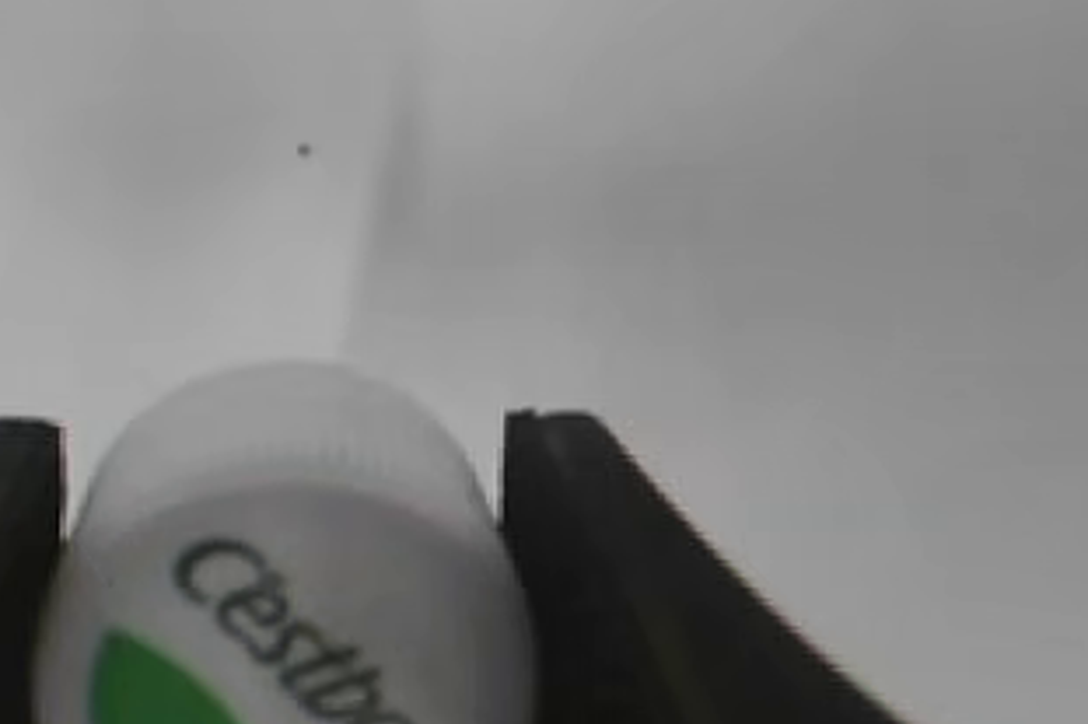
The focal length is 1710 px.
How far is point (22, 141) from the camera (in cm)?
13.6
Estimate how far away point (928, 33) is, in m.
0.13
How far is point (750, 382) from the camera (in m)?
0.14
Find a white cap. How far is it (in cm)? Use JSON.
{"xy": [285, 687], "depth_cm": 10.1}
